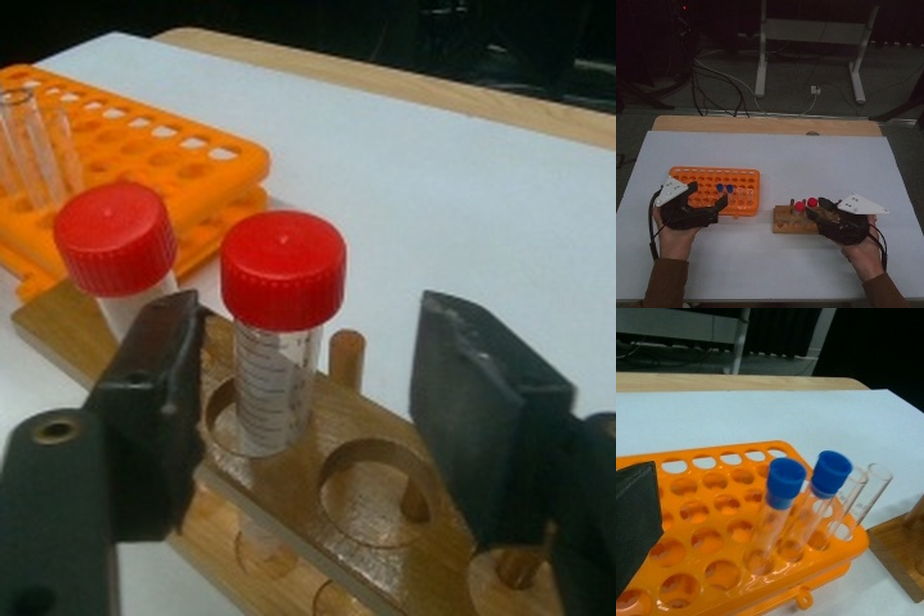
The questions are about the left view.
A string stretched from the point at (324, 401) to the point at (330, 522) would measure 3 centimetres.
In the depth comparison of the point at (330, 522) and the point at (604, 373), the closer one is the point at (330, 522).
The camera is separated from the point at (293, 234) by 9 centimetres.
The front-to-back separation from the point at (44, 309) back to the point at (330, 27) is 136 centimetres.
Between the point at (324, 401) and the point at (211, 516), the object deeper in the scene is the point at (211, 516).
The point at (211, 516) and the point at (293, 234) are 12 centimetres apart.
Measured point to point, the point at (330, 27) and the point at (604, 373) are 149 centimetres apart.
